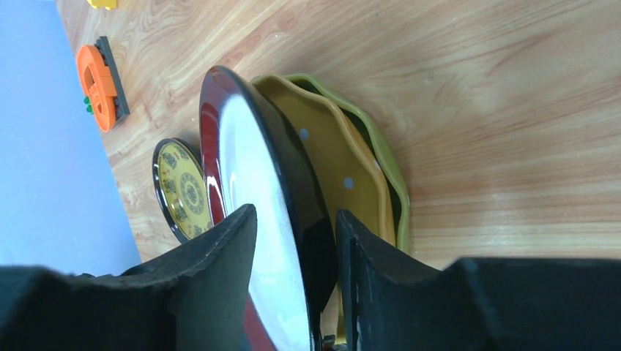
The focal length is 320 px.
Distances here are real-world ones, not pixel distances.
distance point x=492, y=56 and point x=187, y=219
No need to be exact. 15 inches
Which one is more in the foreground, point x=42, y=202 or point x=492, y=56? point x=492, y=56
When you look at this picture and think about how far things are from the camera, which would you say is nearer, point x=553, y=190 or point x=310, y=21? point x=553, y=190
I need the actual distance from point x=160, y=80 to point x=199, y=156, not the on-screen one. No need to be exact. 5 inches
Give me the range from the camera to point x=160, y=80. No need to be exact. 16 inches
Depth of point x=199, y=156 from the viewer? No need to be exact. 13 inches
